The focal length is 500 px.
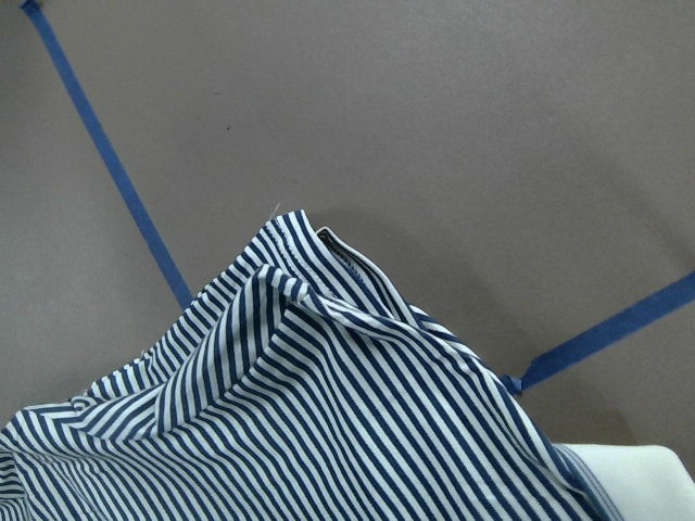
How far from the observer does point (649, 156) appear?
0.683ft

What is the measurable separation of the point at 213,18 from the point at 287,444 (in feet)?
0.756

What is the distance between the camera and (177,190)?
284 millimetres

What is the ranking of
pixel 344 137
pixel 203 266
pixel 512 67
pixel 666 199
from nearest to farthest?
pixel 666 199
pixel 512 67
pixel 344 137
pixel 203 266

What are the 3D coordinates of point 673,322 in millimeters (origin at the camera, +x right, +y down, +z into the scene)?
(132, 26, 203)

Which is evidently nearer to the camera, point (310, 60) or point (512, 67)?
point (512, 67)

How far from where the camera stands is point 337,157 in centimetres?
25.3

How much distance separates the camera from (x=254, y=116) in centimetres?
26.9

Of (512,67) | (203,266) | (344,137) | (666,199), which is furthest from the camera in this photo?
(203,266)

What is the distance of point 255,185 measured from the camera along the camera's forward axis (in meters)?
0.268

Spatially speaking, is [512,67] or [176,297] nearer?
[512,67]

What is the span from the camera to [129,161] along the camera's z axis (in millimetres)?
295

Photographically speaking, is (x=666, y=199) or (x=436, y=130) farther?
(x=436, y=130)

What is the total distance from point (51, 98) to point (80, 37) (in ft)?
0.139

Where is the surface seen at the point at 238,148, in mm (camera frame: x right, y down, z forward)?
(-60, -60, 272)

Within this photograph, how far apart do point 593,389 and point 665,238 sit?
0.227 ft

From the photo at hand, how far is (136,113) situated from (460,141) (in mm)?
190

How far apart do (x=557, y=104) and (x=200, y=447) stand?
234mm

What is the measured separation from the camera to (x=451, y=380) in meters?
0.214

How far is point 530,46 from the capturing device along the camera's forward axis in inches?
8.85

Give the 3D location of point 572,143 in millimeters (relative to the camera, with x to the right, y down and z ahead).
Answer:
(97, -50, 218)

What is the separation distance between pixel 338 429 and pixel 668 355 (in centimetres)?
14.3

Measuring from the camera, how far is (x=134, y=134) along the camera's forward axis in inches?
11.61
